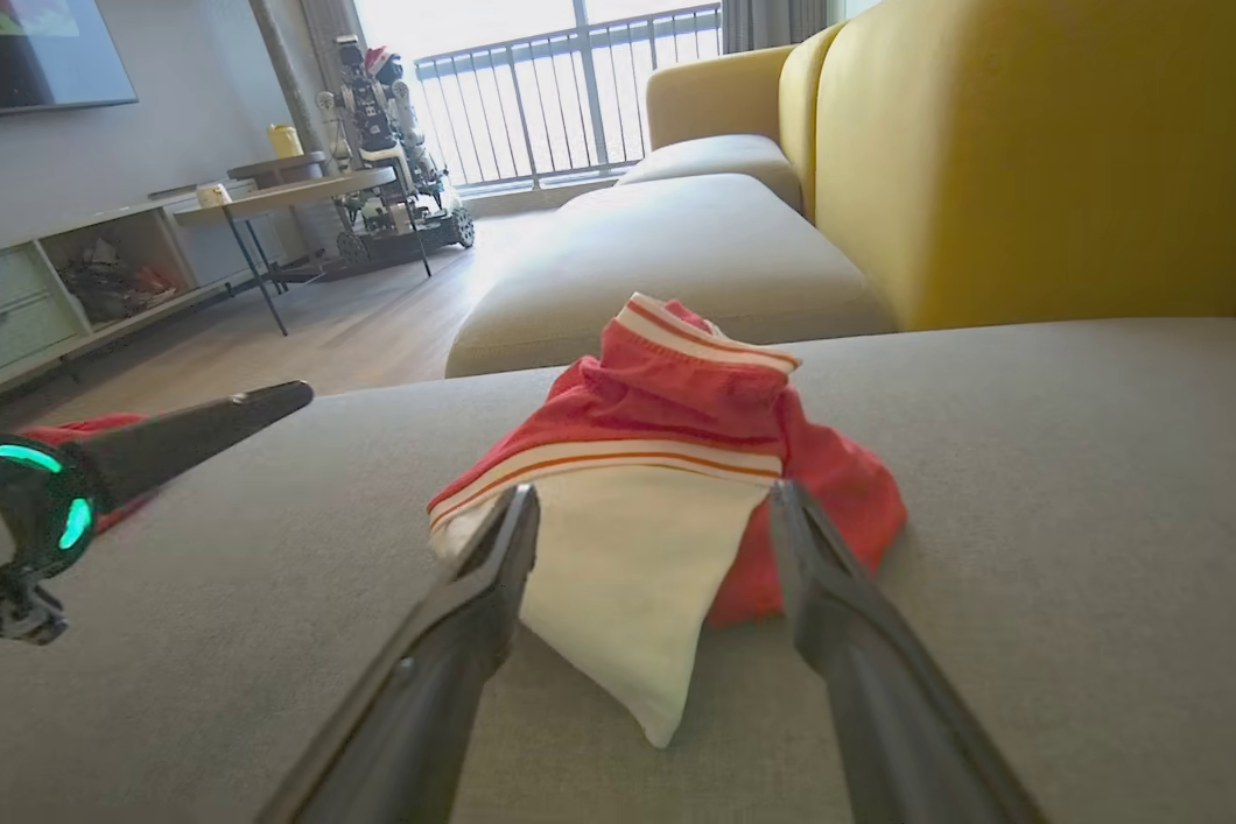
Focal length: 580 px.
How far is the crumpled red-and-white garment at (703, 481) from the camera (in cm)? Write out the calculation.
True size ≈ 14.0 cm
Endpoints: (545, 642), (795, 389)
Apparent size = √((795 - 545)² + (642 - 389)²) = 356 px
Distance from the camera = focal length × true size / apparent size = 580 × 14.0 / 356 = 22.8 cm
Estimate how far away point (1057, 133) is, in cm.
46.2
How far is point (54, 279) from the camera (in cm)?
180.9
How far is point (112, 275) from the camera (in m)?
2.069
